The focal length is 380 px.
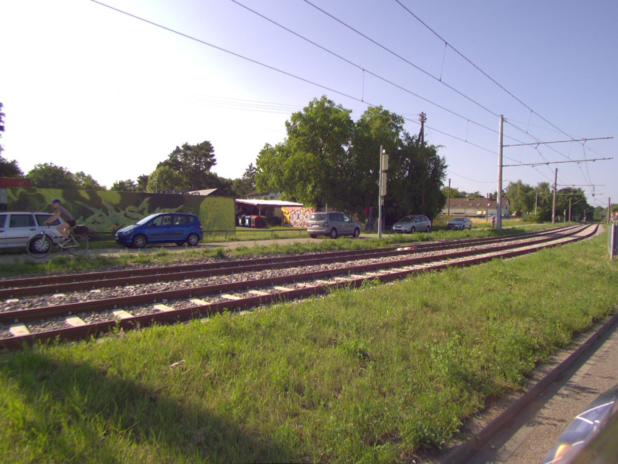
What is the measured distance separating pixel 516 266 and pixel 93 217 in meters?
23.0

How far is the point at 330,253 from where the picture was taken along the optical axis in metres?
14.4

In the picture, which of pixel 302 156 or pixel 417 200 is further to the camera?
pixel 417 200

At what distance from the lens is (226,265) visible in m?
11.0

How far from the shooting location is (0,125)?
2447 centimetres

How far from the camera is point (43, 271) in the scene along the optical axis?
8.60m

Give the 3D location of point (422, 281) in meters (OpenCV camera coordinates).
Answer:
(1.96, 0.82, 6.84)

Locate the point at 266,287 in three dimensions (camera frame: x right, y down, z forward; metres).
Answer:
(-0.86, 1.08, 7.77)

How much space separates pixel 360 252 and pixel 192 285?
9.43 meters

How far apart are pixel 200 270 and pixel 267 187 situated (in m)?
34.5

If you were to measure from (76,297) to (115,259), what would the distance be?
13.3 ft

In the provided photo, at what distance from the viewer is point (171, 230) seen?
16589 millimetres

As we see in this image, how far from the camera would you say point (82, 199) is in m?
22.6

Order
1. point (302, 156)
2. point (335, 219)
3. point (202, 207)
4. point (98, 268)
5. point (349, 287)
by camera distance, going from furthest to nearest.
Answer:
point (302, 156) → point (202, 207) → point (335, 219) → point (98, 268) → point (349, 287)

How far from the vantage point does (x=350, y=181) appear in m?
39.0

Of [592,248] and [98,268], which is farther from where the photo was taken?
[592,248]

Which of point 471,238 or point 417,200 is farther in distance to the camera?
point 417,200

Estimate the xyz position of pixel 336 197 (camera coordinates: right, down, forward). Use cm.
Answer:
(264, -326, 3785)

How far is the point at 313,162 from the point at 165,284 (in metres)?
29.6

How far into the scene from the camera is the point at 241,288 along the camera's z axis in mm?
7469

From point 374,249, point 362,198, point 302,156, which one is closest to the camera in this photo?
point 374,249

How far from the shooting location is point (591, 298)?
716 cm

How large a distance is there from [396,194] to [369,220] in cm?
365
